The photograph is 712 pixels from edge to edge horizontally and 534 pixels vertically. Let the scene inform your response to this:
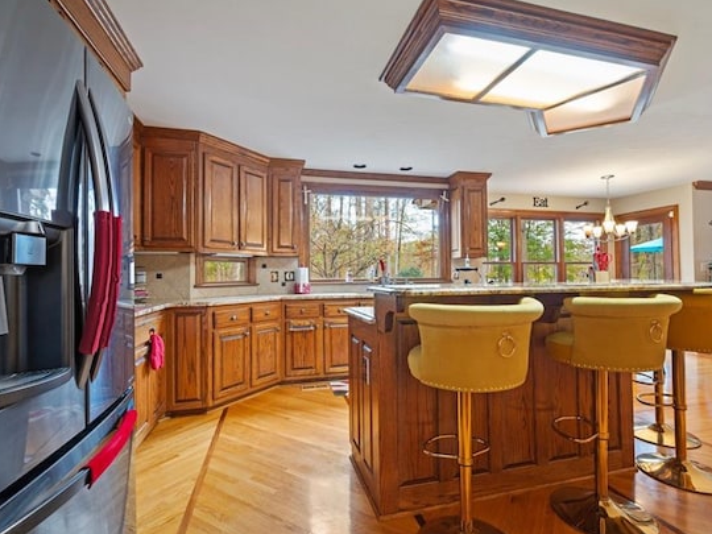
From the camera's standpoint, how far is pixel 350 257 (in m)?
4.97

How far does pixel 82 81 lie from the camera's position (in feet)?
3.14

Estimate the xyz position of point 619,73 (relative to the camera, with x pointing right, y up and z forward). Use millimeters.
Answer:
(1409, 1038, 2069)

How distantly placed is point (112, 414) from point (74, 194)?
0.64m

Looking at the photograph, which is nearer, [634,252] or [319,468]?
[319,468]

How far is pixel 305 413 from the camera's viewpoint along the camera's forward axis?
10.6ft

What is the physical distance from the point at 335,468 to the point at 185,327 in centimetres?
170

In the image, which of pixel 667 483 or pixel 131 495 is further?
pixel 667 483

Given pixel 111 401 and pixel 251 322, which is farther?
pixel 251 322

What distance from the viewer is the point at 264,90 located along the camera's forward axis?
8.79 ft

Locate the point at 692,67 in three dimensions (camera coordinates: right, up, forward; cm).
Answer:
(214, 126, 245)

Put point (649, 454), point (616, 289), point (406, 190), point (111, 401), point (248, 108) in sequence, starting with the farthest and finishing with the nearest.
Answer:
point (406, 190), point (248, 108), point (649, 454), point (616, 289), point (111, 401)

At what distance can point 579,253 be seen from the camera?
6.66 m

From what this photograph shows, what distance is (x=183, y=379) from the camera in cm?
315

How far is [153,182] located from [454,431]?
3.04 metres

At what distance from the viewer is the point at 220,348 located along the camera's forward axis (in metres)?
3.33

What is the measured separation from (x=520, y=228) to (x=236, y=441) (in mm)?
5411

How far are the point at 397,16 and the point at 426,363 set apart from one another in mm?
1679

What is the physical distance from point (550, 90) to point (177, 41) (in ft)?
6.87

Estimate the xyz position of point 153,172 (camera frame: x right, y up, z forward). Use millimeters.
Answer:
(-1737, 814, 3298)

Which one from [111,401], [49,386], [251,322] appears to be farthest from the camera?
[251,322]

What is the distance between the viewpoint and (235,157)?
3.81 meters

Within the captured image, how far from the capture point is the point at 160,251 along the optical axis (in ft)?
11.0
